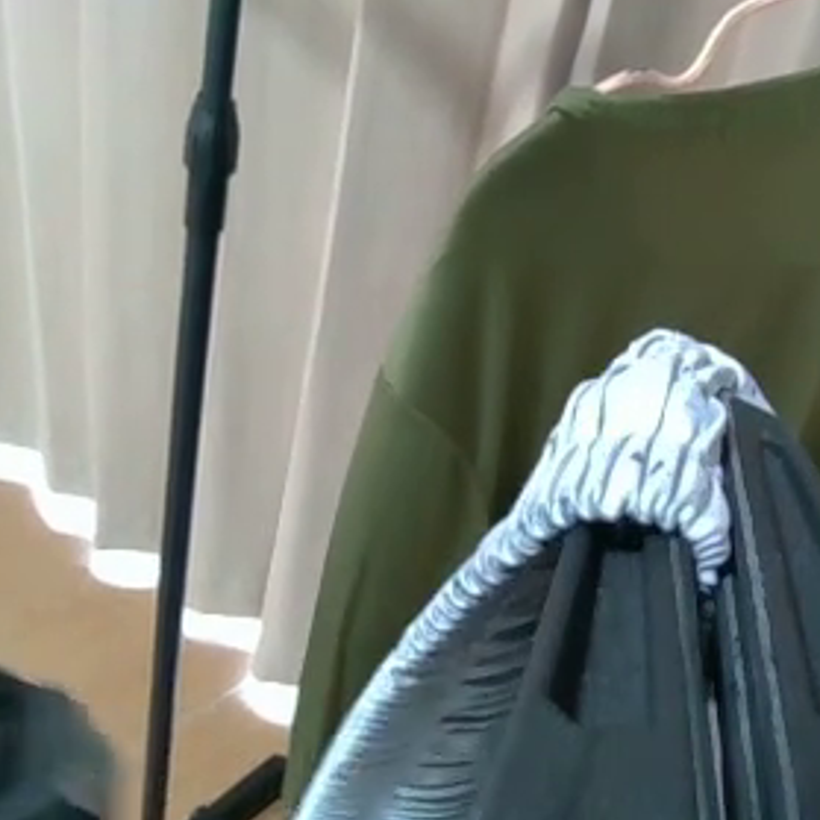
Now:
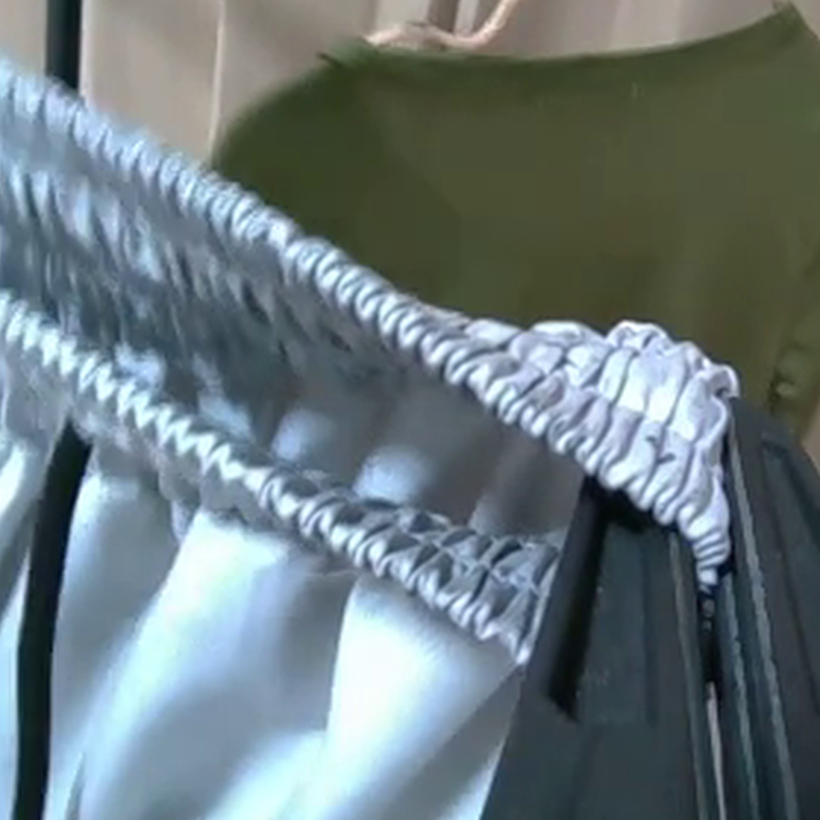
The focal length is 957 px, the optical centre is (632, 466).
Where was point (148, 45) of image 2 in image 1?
[290, 53]
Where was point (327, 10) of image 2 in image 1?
[462, 20]
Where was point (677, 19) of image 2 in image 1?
[808, 29]
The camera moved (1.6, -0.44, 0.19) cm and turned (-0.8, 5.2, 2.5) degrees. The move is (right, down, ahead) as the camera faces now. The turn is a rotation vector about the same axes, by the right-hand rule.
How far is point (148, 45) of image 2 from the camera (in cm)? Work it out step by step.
Same point in image 1: (290, 53)
Lens distortion: too large to triangulate
Estimated depth ~ 68.9 cm
